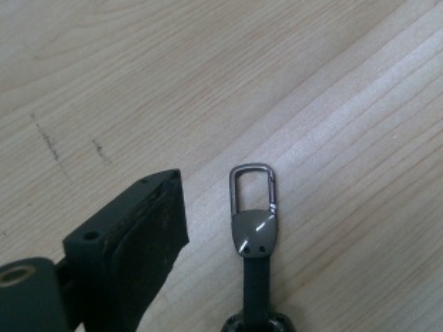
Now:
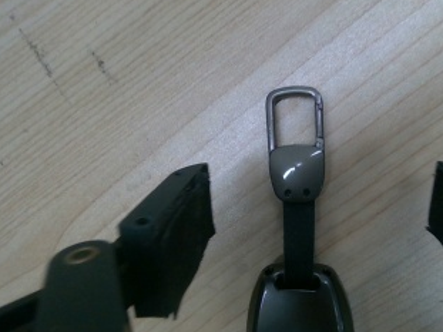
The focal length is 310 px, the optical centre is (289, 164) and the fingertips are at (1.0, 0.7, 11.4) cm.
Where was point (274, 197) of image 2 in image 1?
[236, 254]
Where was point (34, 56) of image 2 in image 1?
[46, 144]
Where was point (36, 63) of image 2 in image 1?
[46, 150]
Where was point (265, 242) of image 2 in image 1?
[231, 296]
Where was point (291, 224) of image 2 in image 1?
[250, 277]
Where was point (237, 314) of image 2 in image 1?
out of view
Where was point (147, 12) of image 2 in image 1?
[139, 109]
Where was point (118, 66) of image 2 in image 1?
[113, 150]
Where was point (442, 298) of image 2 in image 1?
out of view
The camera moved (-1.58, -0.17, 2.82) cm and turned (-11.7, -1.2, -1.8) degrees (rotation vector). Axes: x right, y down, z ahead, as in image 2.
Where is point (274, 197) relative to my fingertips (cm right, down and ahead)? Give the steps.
In image 1: (236, 254)
Lens distortion: small
Without the rotation = (236, 254) rotated by (11.7, 1.2, 1.8) degrees = (243, 187)
Parallax in x = 243 - 274 = -31 px
Pixels from centre = 243 - 289 = -46 px
Depth = (focal length · move right - pixels from centre · move ahead) / parallax = (310 · (-1.58) - (-46) · 2.82) / (-31) = (-489.8 - (-129.72)) / (-31) = -360.08 / (-31) = 11.6 cm
Right of the camera = (x - centre x) · depth / focal length = (274 - 289) · 11.6 / 310 = -0.6 cm
Down from the camera = (y - centre y) · depth / focal length = (197 - 164) · 11.6 / 310 = 1.2 cm
From the fingertips = (right, down, depth) - fingertips = (-0.6, 1.2, 11.6) - (1.0, 0.7, 11.4) = (-1.6, 0.5, 0.2) cm
Between the fingers? yes
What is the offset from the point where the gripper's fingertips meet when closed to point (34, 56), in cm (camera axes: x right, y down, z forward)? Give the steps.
In image 1: (46, 144)
Lens distortion: small
Without the rotation = (46, 144) rotated by (11.7, 1.2, 1.8) degrees = (49, 72)
Parallax in y = 72 - 56 = 16 px
Pixels from centre = 72 - 164 = -92 px
Depth = (focal length · move down - pixels from centre · move ahead) / parallax = (310 · (-0.17) - (-92) · 2.82) / 16 = (-52.7 - (-259.44)) / 16 = 206.74 / 16 = 12.9 cm
Right of the camera = (x - centre x) · depth / focal length = (34 - 289) · 12.9 / 310 = -10.6 cm
Down from the camera = (y - centre y) · depth / focal length = (56 - 164) · 12.9 / 310 = -4.5 cm
From the fingertips = (right, down, depth) - fingertips = (-10.6, -4.5, 12.9) - (1.0, 0.7, 11.4) = (-11.6, -5.2, 1.5) cm
Between the fingers? no
